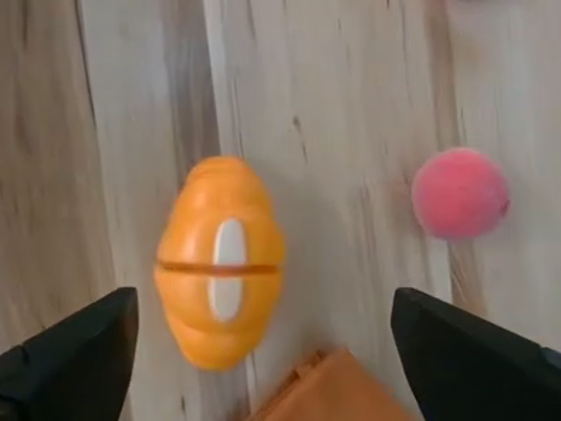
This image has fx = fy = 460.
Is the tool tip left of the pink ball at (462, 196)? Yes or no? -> Yes.
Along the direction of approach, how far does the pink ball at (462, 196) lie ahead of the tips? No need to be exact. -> 6 centimetres.
